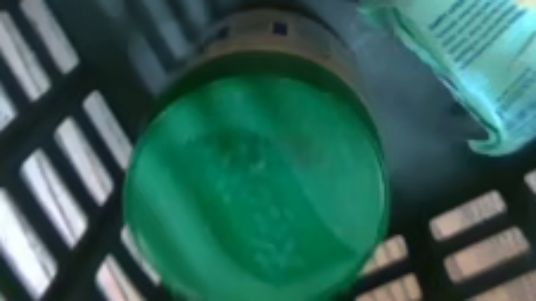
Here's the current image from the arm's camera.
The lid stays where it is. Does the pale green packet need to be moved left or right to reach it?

Left.

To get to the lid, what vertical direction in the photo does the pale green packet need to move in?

Down.

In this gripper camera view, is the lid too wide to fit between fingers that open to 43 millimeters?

Yes.

